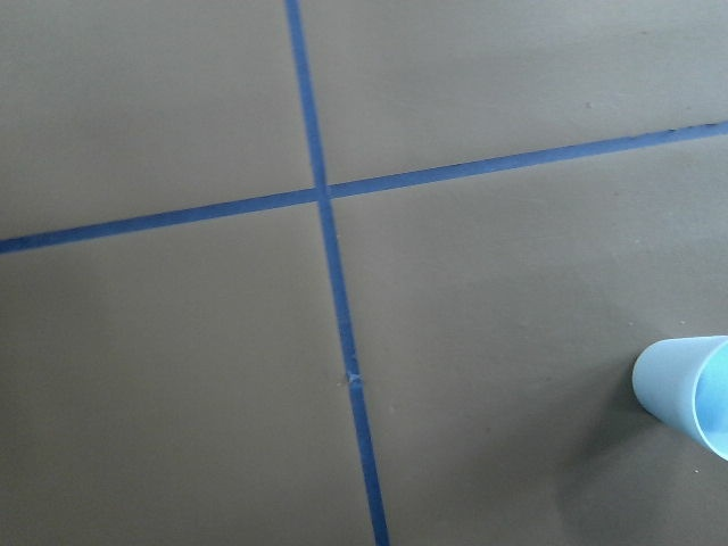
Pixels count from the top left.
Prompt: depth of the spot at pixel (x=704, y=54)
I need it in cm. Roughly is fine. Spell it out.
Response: Forty centimetres.

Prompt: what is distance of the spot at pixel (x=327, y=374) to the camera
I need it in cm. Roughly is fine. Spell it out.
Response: Thirty-seven centimetres.

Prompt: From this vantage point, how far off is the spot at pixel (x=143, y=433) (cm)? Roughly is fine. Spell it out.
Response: Thirty-six centimetres.

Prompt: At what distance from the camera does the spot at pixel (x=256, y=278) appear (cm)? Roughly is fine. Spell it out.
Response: Thirty-seven centimetres.

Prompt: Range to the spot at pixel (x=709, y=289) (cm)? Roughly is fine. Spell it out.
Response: Thirty-nine centimetres.

